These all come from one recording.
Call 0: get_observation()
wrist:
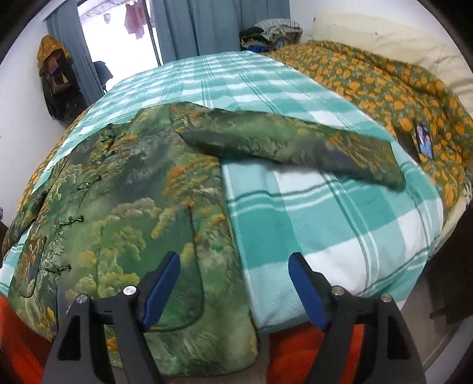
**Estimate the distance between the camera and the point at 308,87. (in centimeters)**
The point at 308,87 sits about 48.2 centimetres away.

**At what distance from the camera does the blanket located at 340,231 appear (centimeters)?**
Close to 18.6 centimetres.

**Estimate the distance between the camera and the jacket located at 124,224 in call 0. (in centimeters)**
Close to 19.9 centimetres.

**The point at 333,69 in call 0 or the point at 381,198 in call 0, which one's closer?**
The point at 381,198 in call 0 is nearer.

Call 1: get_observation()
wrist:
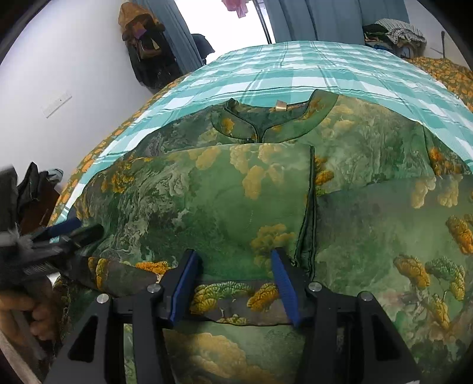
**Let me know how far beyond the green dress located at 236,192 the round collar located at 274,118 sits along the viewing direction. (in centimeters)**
7.9 centimetres.

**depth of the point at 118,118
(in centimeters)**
Approximately 124.3 centimetres.

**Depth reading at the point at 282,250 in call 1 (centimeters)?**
The depth is 10.0 centimetres.

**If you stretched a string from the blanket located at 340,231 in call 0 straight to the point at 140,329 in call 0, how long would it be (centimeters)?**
~21.4 centimetres

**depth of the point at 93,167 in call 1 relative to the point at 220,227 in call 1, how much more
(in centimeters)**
Close to 21.3 centimetres.

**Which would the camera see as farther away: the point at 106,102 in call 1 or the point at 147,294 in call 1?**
Looks like the point at 106,102 in call 1.

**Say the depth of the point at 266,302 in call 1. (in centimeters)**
Somewhere near 8.5 centimetres.

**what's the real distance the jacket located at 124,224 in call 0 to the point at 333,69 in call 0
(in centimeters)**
Best guess: 85.8 centimetres.

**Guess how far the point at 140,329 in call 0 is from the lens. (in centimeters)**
It's about 5.1 centimetres away.

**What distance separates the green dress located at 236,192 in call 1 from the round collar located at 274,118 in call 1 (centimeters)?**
Estimated: 13.2 centimetres.

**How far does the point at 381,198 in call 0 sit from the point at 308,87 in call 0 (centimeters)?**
Close to 47.7 centimetres.

